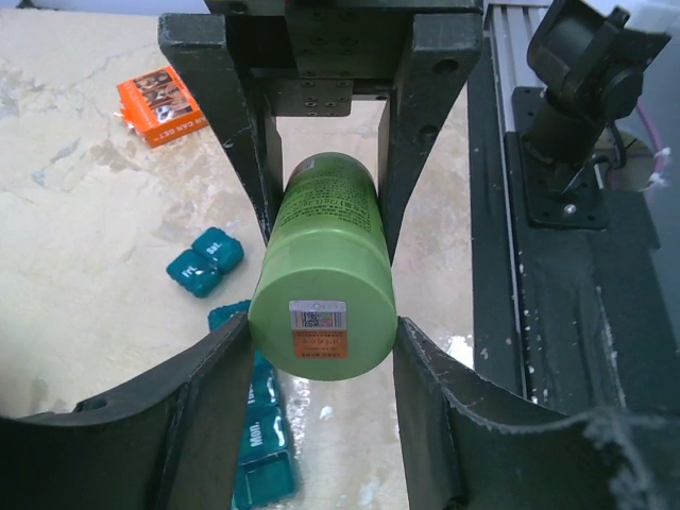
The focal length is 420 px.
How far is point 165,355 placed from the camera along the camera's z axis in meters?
0.33

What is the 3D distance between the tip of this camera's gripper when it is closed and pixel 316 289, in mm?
25

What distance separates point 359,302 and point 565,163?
35.9 centimetres

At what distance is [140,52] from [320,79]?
51.9 centimetres

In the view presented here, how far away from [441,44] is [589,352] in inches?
11.25

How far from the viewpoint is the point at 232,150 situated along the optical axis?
0.547ft

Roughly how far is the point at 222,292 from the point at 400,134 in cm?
24.8

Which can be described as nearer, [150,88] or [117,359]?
[117,359]

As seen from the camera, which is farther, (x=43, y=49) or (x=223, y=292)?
(x=43, y=49)

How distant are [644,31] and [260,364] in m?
0.36

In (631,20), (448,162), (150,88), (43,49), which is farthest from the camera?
(43,49)

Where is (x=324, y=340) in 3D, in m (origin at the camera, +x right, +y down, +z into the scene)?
(-0.007, 0.027, 0.138)

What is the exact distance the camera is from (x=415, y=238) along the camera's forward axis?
384mm

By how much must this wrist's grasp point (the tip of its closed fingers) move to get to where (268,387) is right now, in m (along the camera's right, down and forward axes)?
(-0.047, 0.066, 0.142)

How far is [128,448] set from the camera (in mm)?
60

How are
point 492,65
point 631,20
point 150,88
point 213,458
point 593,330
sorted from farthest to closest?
point 492,65, point 150,88, point 593,330, point 631,20, point 213,458

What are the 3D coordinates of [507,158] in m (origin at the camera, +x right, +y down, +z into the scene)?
(0.170, -0.105, 0.436)

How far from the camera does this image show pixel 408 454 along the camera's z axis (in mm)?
114

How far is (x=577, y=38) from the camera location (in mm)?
313

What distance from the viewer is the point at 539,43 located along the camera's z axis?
1.116 ft

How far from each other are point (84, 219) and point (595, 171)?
1.666 ft

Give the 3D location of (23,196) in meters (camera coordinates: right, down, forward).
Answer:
(-0.335, -0.065, 0.424)

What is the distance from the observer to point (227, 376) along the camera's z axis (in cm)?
11.0

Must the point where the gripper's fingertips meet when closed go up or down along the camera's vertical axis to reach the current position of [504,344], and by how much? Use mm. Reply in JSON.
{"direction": "down", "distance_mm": 46}

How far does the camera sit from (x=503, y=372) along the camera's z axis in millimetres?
323

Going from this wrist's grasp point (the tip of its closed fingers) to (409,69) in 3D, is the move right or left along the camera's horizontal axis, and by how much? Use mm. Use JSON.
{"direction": "right", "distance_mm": 28}

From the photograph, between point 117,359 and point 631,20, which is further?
point 117,359
